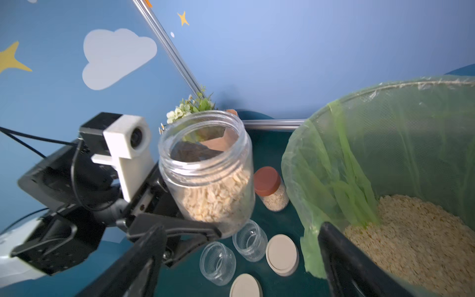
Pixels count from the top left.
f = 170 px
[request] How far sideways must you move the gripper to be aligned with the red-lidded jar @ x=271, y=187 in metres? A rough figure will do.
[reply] right 0.09
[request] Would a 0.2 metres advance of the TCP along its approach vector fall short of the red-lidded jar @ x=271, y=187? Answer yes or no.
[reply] Yes.
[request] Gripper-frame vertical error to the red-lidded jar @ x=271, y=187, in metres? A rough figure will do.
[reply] down 0.22
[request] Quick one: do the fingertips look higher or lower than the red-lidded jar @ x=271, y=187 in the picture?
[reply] Lower.
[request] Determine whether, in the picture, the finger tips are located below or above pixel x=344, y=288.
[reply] Above.
